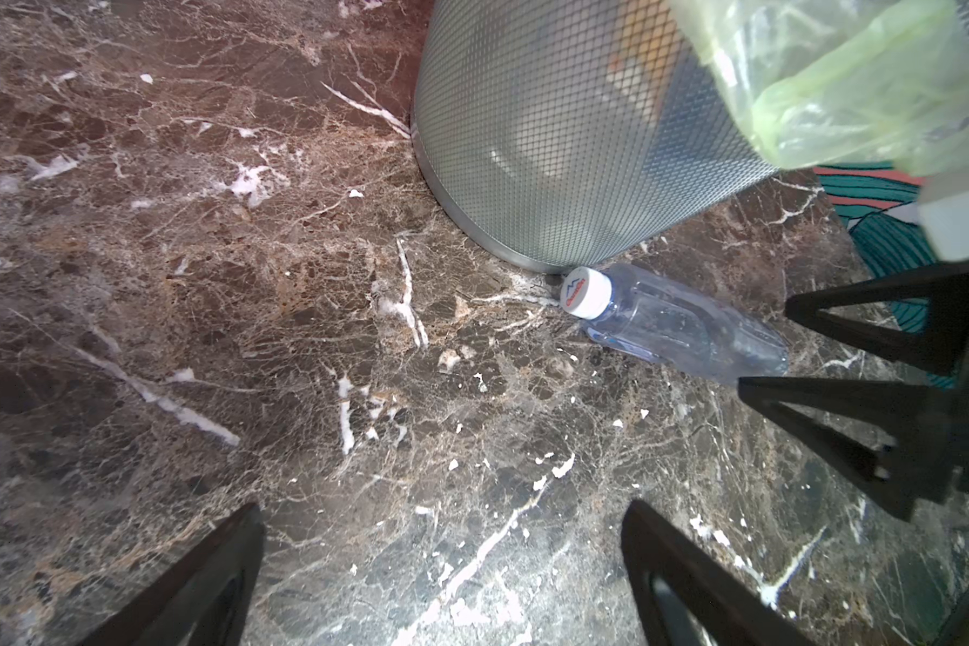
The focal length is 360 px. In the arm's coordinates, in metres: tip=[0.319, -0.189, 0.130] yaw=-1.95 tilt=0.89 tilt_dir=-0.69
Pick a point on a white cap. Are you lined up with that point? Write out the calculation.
White cap: at (587, 293)
Spot straight below the gripper: (360, 492)
Offset right in the picture ≈ 0.134 m
Offset up in the picture ≈ 0.110 m
Picture right, in the arm's axes = (cos(yaw), sin(yaw)) = (cos(-1.95), sin(-1.95)) = (-0.370, -0.929)
Picture up, in the arm's axes = (-sin(yaw), cos(yaw)) = (0.929, -0.370)
Move = offset right * picture right + offset up * picture up = 0.134 * (-0.370, -0.929) + 0.110 * (0.929, -0.370) = (0.053, -0.165) m
New position = tip + move = (0.319, -0.189) + (0.053, -0.165) = (0.372, -0.354) m
Distance to move = sqrt(0.053^2 + (-0.165)^2) = 0.173 m
Lined up (within 0.02 m)? 0.173 >= 0.02, so no
